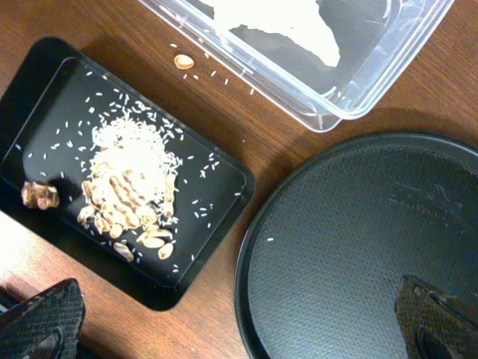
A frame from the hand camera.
<question>Is the round tray at pixel (399, 205) beyond where the jaws end up after a 12 cm advance along their pointing direction? True or false?</question>
<answer>True.</answer>
<question>Is the small black tray at pixel (59, 78) beyond where the jaws end up after a 68 cm advance along their pointing direction? True or false?</question>
<answer>False.</answer>
<question>side-to-side offset of the small black tray at pixel (59, 78) from fingertips
Answer in cm. Roughly is fine.</question>
<answer>Left: 21 cm.</answer>
<question>Relative to my gripper, is the round tray at pixel (399, 205) on the left or the right?</question>
<answer>Right.</answer>
